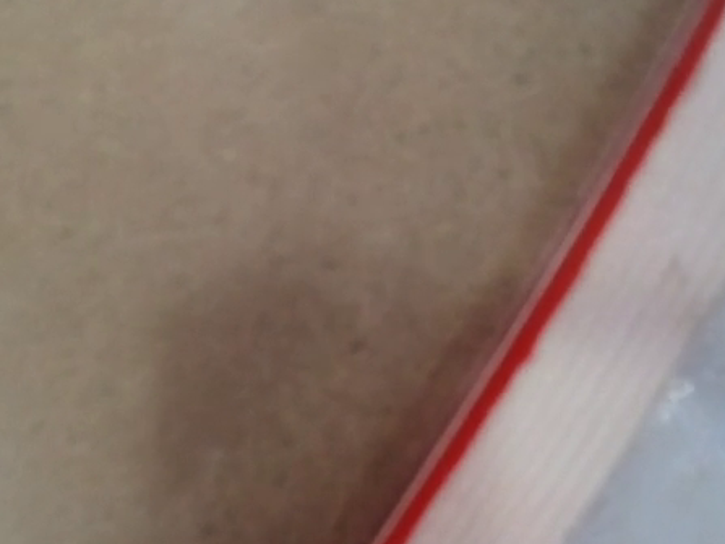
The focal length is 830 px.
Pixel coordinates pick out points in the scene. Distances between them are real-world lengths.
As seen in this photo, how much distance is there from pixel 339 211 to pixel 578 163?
0.095 feet

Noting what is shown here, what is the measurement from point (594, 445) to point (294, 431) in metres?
0.036

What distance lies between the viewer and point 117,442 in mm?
92

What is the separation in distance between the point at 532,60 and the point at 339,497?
56 millimetres

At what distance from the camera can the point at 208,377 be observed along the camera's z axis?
0.093 m

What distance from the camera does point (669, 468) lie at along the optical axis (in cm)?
10.8

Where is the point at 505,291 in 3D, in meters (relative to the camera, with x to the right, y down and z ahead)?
(0.017, 0.002, 0.098)

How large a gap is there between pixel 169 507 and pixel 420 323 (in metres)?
0.036

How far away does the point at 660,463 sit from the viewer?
0.107 m

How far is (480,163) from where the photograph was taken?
3.77 inches

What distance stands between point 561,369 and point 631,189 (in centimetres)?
2.2

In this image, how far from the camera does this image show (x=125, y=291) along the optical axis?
9.2 centimetres

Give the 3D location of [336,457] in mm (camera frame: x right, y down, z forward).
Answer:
(-3, 22, 95)

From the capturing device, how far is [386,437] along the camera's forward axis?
0.315ft

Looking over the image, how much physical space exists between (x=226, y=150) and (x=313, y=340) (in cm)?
2.4

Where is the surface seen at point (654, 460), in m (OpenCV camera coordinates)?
(0.040, 0.025, 0.107)

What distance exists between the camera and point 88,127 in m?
0.091

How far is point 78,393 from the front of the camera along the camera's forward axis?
3.60 inches
